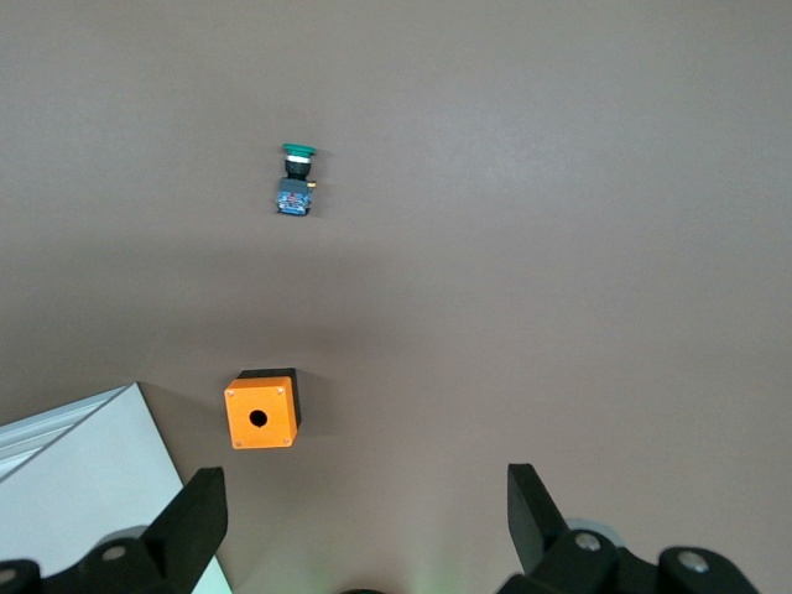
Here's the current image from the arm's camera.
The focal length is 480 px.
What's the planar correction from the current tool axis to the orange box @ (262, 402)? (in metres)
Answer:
left 0.147 m; down 0.110 m
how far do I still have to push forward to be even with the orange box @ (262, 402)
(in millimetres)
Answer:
~395 mm
